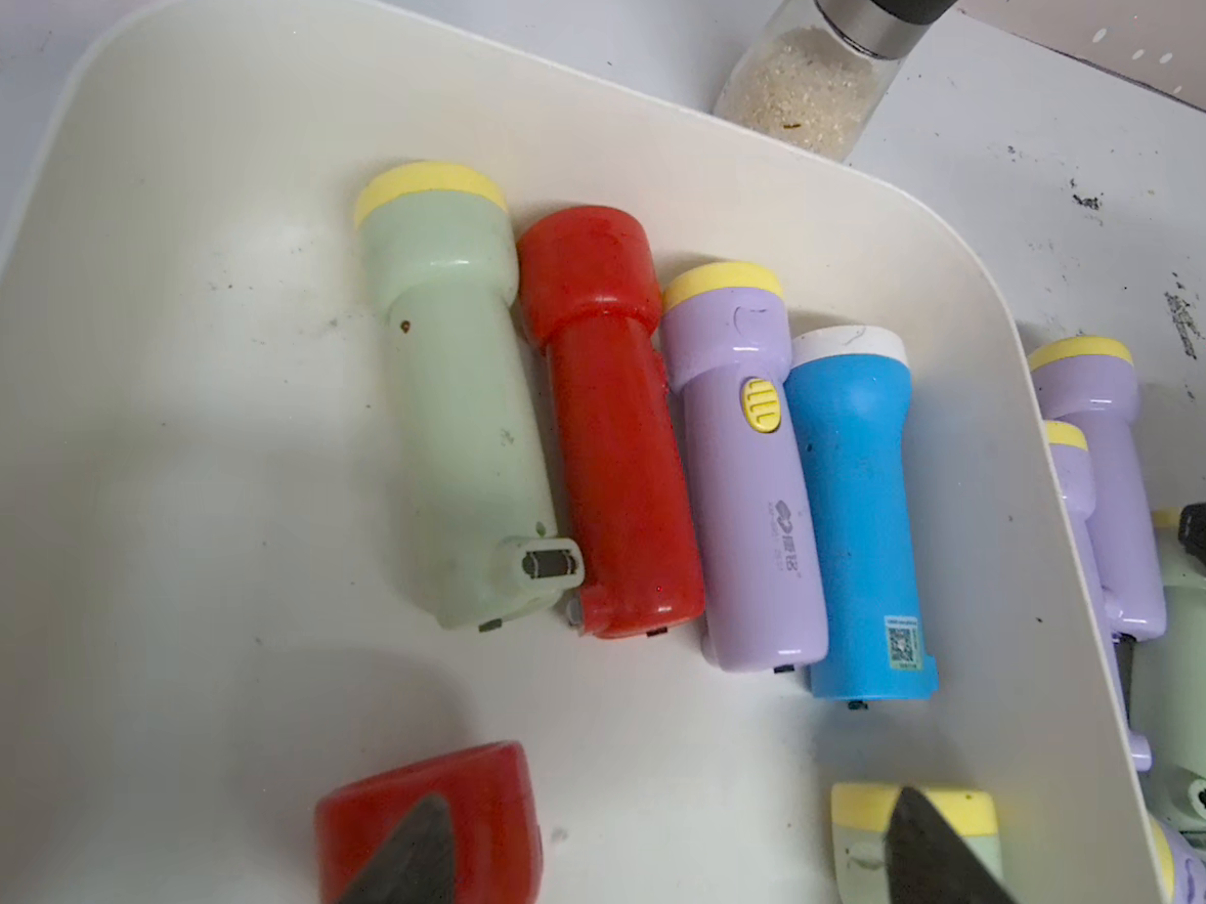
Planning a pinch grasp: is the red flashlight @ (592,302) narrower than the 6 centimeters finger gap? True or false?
true

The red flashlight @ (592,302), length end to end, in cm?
12.2 centimeters

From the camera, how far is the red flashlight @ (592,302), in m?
0.208 meters

